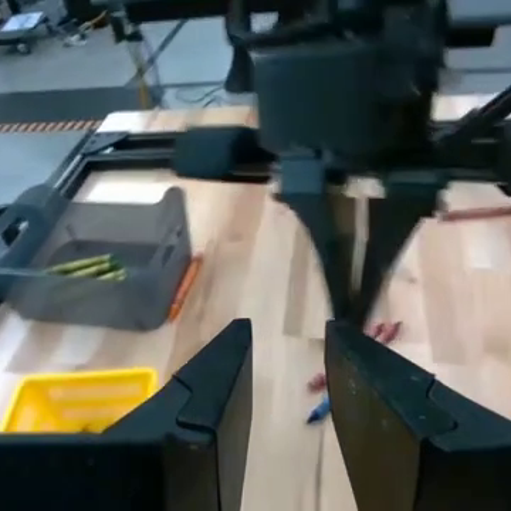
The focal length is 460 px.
The TCP reaches the blue crayon after a tool-frame translation of 1.8 in right, 7.2 in down and 8.0 in forward.
To reach the yellow bin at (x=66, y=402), the hand has to go left.
The along-axis distance from the fingertips to the yellow bin works out to 8.3 in.
In the gripper's frame, the yellow bin sits relative to its pointing line, up or down, at 7.1 in down.
